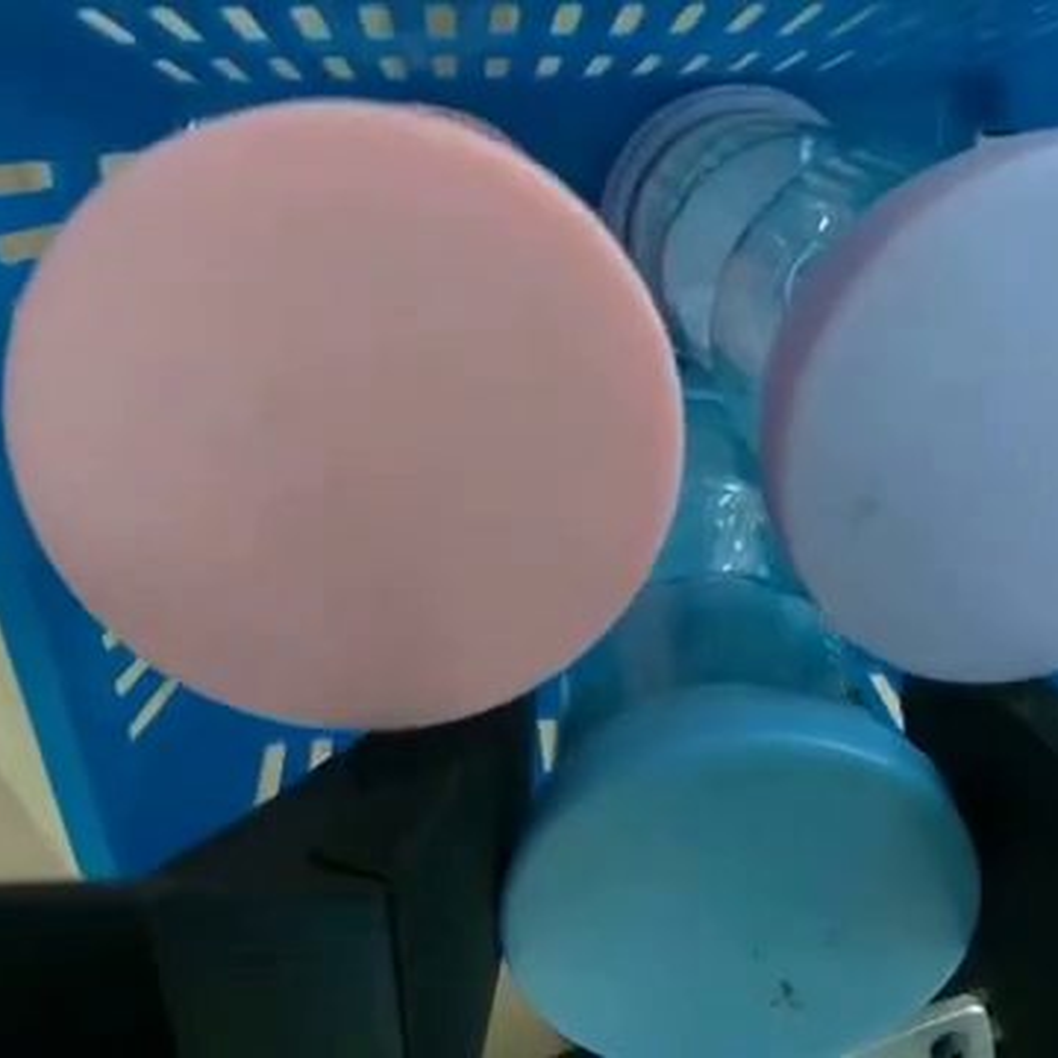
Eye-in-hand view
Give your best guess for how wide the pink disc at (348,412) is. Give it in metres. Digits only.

0.042

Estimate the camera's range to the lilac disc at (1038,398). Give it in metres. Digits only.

0.067

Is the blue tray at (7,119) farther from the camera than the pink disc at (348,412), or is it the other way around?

blue tray

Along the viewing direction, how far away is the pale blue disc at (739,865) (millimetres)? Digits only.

77

